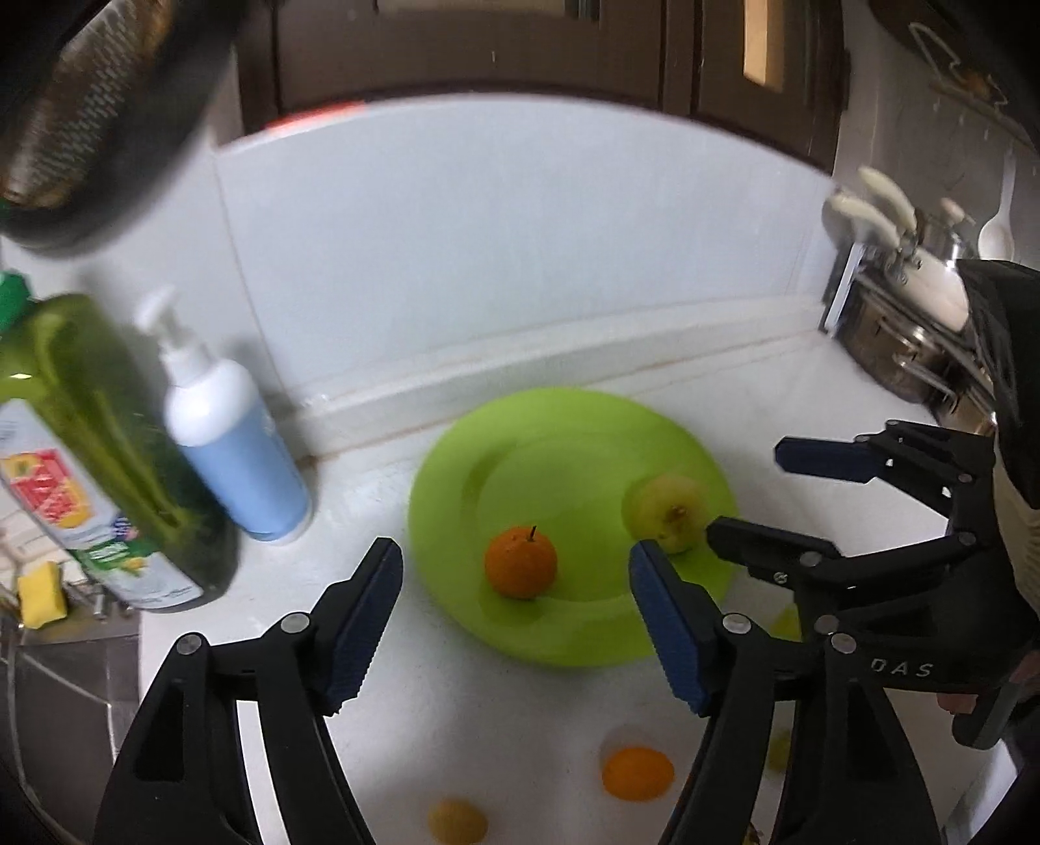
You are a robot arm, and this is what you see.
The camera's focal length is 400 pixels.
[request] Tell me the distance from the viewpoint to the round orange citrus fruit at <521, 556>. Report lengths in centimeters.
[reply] The camera is 20.3 cm from the round orange citrus fruit at <521, 556>.
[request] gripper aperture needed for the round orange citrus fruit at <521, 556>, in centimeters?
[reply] About 3.9 cm across.
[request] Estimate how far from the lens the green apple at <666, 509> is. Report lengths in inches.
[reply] I'd estimate 8.3 in.
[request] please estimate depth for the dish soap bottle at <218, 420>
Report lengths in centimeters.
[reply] 16.4 cm from the camera.
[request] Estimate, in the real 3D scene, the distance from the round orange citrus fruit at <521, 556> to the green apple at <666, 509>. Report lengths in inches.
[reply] I'd say 3.4 in.
